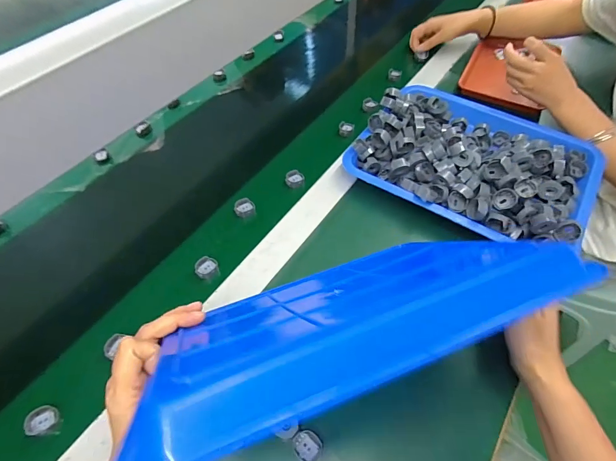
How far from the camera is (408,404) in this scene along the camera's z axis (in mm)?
454

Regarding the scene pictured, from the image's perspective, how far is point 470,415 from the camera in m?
0.41

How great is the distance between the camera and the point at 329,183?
552mm

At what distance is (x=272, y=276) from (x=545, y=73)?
0.53 m

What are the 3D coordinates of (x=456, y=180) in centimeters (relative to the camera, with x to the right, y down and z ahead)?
(20.3, -6.8, 49.4)

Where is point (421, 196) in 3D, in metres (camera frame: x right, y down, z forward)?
(0.156, -0.047, 0.499)

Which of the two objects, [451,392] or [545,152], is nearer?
[451,392]

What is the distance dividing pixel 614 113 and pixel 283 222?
60.4cm

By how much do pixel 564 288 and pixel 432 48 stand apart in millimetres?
674

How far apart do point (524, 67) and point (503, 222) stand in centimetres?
28.7

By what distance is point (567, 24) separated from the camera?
0.72 meters

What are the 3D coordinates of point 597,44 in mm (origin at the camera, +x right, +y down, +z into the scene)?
(572, -367, 716)

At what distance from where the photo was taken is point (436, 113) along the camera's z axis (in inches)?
23.42

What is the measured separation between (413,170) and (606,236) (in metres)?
0.41

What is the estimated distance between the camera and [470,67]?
28.60 inches

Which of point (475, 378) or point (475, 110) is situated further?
point (475, 110)

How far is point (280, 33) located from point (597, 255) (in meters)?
0.79

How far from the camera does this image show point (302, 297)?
0.34m

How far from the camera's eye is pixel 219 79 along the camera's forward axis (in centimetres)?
75.6

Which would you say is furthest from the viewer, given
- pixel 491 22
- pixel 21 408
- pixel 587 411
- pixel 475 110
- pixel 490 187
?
pixel 491 22

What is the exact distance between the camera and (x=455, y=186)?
1.611ft

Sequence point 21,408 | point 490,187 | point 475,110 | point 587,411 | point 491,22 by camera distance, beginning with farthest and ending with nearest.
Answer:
point 491,22 → point 475,110 → point 490,187 → point 21,408 → point 587,411

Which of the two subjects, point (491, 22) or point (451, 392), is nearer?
point (451, 392)
